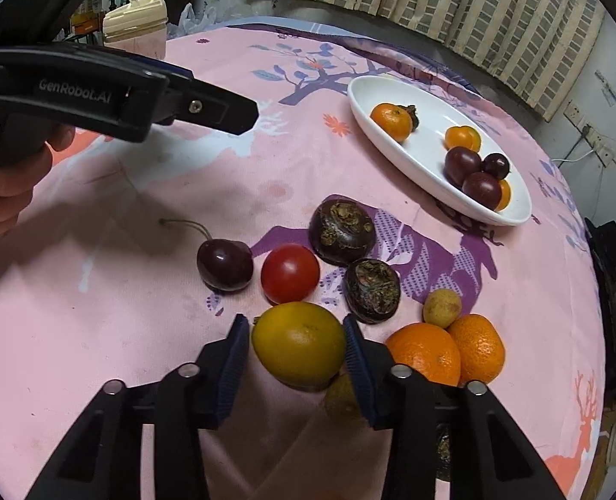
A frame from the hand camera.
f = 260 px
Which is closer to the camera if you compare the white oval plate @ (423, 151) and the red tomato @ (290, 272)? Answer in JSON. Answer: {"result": "red tomato"}
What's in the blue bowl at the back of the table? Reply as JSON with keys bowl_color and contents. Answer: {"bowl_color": "white, not blue", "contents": "orange and dark red round fruits"}
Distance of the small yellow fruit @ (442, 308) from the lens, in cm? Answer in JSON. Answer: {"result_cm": 13.7}
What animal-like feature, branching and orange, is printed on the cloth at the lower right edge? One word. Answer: antlers
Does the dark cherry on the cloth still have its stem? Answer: Yes, its stem is still attached.
